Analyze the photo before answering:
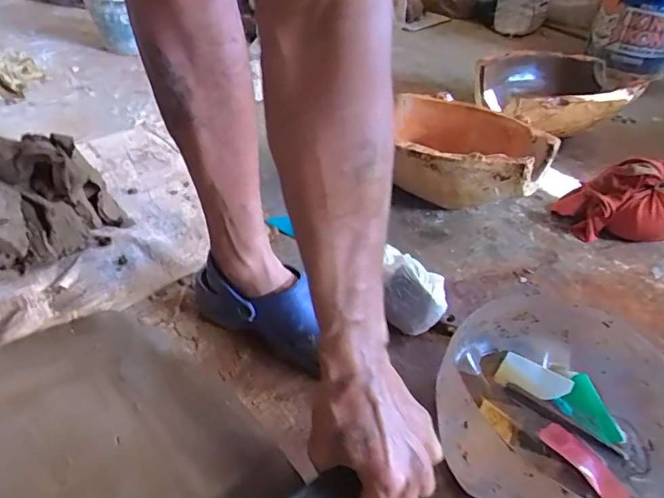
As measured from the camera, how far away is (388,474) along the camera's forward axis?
345 millimetres

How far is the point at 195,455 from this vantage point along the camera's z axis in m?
0.398

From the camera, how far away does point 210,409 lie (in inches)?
16.82

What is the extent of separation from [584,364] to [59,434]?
56.4cm

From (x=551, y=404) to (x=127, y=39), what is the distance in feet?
4.201

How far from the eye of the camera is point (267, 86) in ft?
1.030

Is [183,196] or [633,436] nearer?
[633,436]

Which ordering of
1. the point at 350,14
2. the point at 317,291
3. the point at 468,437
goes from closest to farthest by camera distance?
1. the point at 350,14
2. the point at 317,291
3. the point at 468,437

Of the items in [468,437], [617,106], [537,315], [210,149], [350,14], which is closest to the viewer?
[350,14]

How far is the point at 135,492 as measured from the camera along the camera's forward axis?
0.378m

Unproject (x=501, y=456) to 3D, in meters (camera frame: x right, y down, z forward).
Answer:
(0.147, 0.179, 0.422)

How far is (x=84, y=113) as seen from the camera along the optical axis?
108.8cm

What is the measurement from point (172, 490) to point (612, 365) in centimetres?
49.0

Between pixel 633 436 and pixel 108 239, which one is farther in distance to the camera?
pixel 108 239

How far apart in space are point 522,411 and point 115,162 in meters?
0.801

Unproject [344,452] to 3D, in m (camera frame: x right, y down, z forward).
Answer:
(0.009, 0.145, 0.354)

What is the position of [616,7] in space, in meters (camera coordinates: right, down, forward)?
(0.846, -0.716, 1.437)

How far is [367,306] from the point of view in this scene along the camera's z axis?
0.353 metres

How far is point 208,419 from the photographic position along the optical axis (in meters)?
0.421

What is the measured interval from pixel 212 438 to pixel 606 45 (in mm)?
1626

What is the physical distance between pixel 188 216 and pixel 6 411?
44.3 centimetres

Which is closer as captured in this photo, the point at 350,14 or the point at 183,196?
the point at 350,14

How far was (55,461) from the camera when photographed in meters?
0.392
